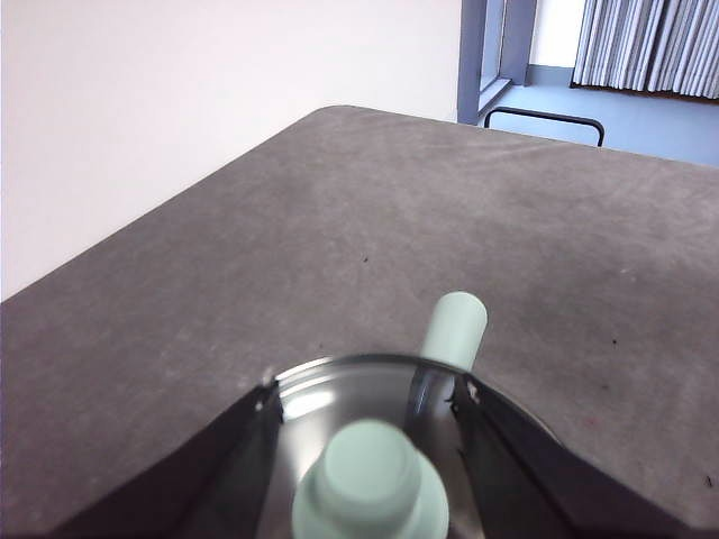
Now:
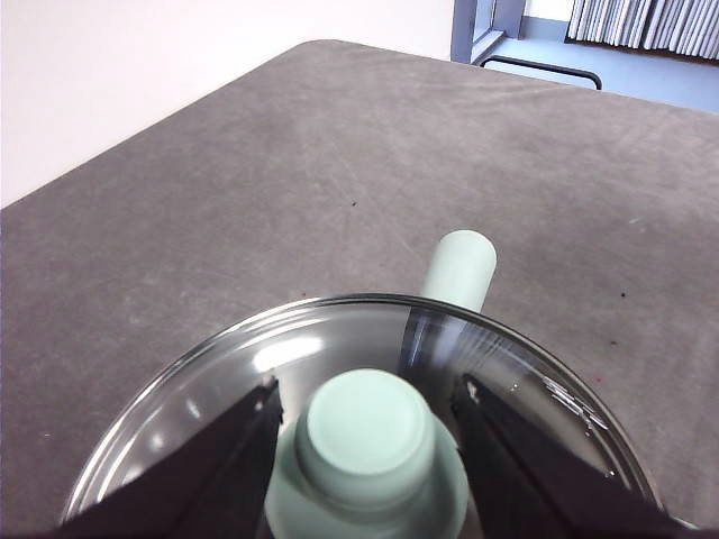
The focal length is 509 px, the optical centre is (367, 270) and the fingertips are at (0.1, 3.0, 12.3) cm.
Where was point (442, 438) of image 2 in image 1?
[429, 476]
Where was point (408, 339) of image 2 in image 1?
[414, 391]
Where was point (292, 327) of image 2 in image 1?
[311, 383]
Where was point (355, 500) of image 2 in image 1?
[363, 523]
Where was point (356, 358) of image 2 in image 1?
[366, 410]
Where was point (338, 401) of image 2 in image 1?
[350, 448]
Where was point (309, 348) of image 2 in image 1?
[326, 401]
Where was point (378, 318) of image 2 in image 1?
[385, 373]
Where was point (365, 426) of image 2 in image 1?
[370, 466]
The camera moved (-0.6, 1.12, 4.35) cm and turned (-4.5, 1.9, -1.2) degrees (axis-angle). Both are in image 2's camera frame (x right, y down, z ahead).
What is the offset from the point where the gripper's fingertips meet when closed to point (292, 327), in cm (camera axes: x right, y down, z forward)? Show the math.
Same point in image 1: (311, 383)
Lens distortion: small
With the camera's turn undone = (311, 383) rotated by (4.5, -1.9, 1.2) degrees = (293, 341)
Disparity in y = 341 - 327 = 14 px
Pixels from centre = 341 - 270 = 71 px
Depth = (focal length * move down - pixels from centre * move ahead) / disparity = (509 * 1.12 - 71 * 4.35) / 14 = (570.08 - 308.85) / 14 = 261.23 / 14 = 18.7 cm
Right of the camera = (x - centre x) * depth / focal length = (292 - 367) * 18.7 / 509 = -2.8 cm
Down from the camera = (y - centre y) * depth / focal length = (327 - 270) * 18.7 / 509 = 2.1 cm
From the fingertips = (right, down, depth) - fingertips = (-2.8, 2.1, 18.7) - (0.1, 3.0, 12.3) = (-2.9, -0.9, 6.4) cm
Between the fingers? no
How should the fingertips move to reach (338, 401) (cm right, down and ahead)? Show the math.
Same point in image 1: (350, 448)
Lens distortion: small
With the camera's turn undone = (350, 448) rotated by (4.5, -1.9, 1.2) degrees = (330, 404)
Disparity in x = 330 - 338 = -8 px, too small to triangulate
Depth: about 11.4 cm
Right of the camera = (x - centre x) * depth / focal length = (338 - 367) * 11.4 / 509 = -0.6 cm
Down from the camera = (y - centre y) * depth / focal length = (401 - 270) * 11.4 / 509 = 2.9 cm
From the fingertips = (right, down, depth) - fingertips = (-0.6, 2.9, 11.4) - (0.1, 3.0, 12.3) = (-0.7, -0.1, -0.9) cm
Between the fingers? yes
